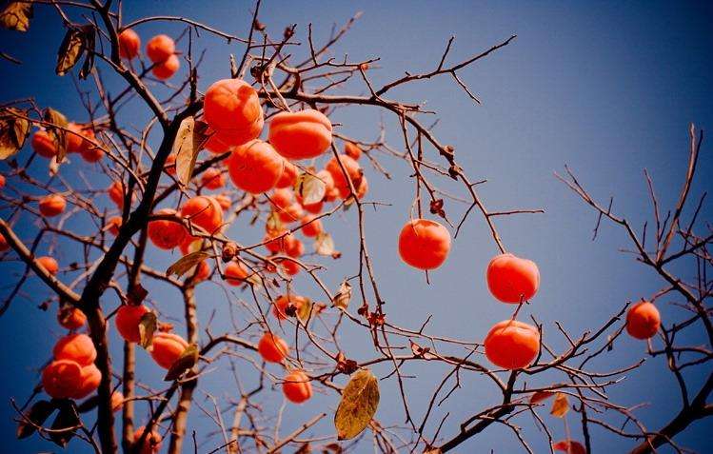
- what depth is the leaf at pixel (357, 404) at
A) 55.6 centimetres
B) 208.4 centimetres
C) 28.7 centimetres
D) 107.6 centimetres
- A) 55.6 centimetres
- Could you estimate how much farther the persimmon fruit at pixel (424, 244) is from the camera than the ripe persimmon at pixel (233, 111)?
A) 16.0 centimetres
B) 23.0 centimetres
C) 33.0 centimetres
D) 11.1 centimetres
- D) 11.1 centimetres
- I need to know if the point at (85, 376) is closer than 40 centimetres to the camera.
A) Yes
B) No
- B) No
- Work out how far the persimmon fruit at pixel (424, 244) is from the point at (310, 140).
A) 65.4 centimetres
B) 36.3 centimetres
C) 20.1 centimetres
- C) 20.1 centimetres
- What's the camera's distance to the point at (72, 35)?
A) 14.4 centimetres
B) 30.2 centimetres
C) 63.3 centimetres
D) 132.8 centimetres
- C) 63.3 centimetres
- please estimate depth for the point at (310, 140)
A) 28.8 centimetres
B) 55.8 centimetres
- B) 55.8 centimetres
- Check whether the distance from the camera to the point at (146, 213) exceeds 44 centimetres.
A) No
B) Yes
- B) Yes
